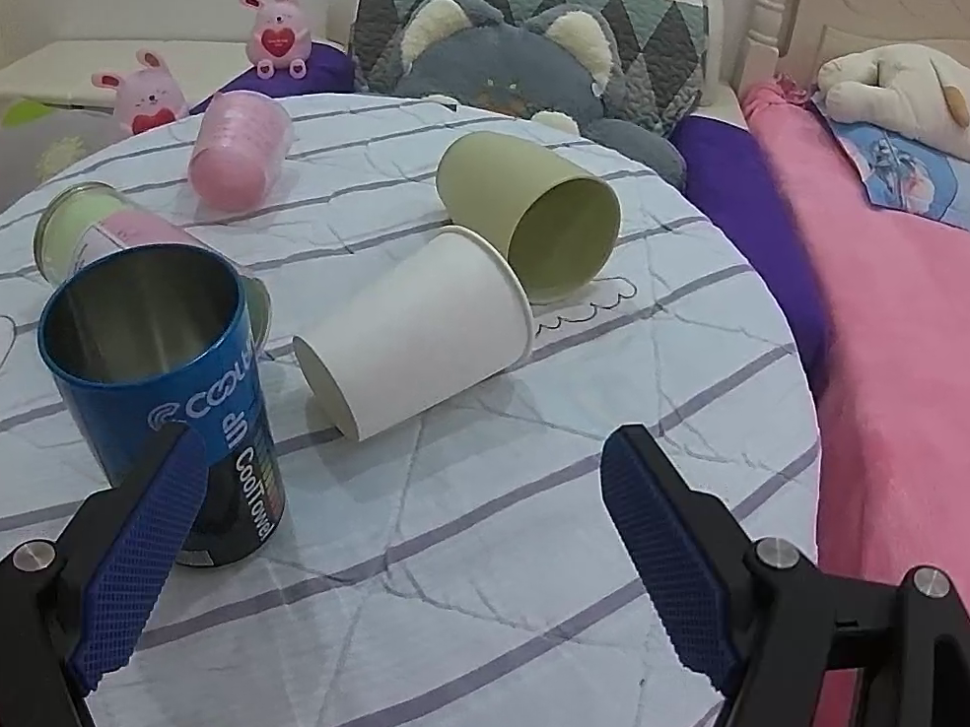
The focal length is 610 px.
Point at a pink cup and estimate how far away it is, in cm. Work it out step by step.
Pixel: (245, 131)
Edges: (198, 136), (281, 167)
Apparent span = sqrt((281 - 198)^2 + (167 - 136)^2) = 89 px
Actual span: about 5.8 cm
Depth = focal length * actual span / apparent span = 610 * 5.8 / 89 = 39.8 cm
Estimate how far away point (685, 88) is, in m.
0.943
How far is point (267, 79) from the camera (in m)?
0.948
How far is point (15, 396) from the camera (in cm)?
25.8
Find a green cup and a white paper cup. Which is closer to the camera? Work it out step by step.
Green cup: at (524, 198), depth: about 29.7 cm
White paper cup: at (449, 317), depth: about 24.4 cm
Compare the depths: 24.4 < 29.7
Closer to the camera: white paper cup
